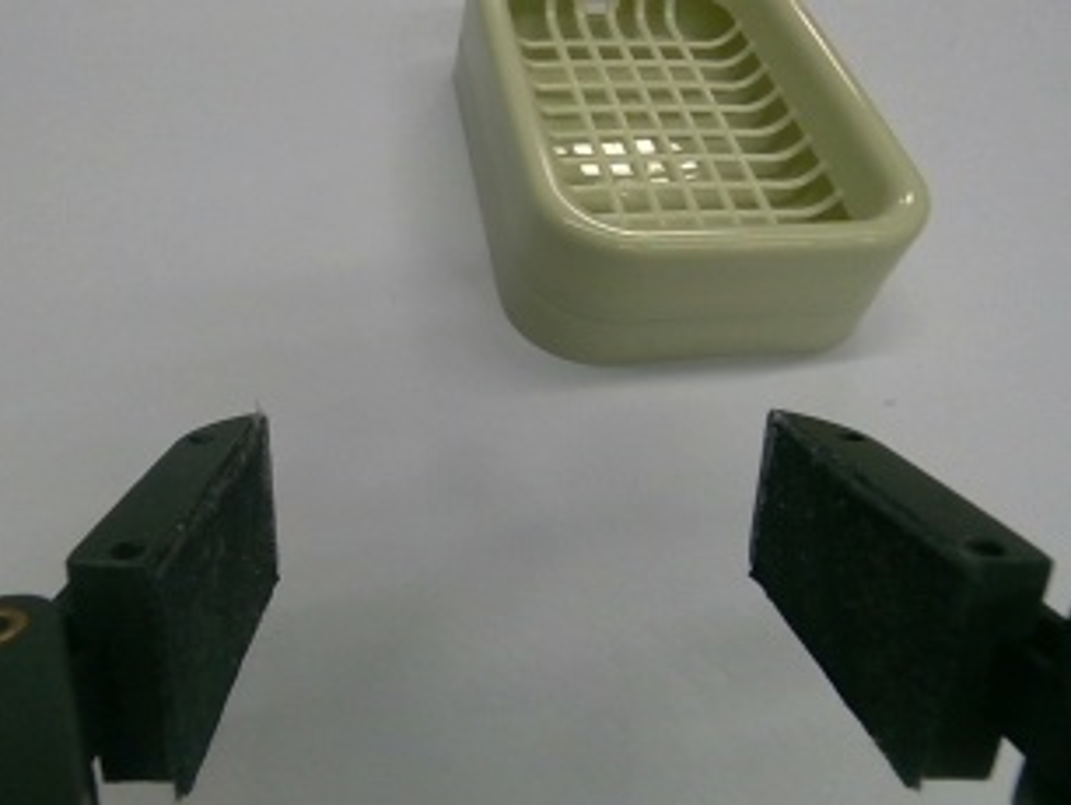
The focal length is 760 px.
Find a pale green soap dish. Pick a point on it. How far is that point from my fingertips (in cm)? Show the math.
Where the fingertips would meet: at (502, 470), depth ~ 11.4 cm
Pale green soap dish: at (701, 190), depth ~ 17.8 cm
Ahead = object depth - fingertip depth = 17.8 - 11.4 = 6.4 cm
Right of the fingertips ~ 5.2 cm
Down from the fingertips ~ -6.1 cm
Straight-line distance = sqrt(ahead**2 + right**2 + down**2) = sqrt(6.4**2 + 5.2**2 + (-6.1)**2) = 10.3 cm
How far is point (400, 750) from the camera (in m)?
0.124
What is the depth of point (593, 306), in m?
0.157
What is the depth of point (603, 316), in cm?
15.8
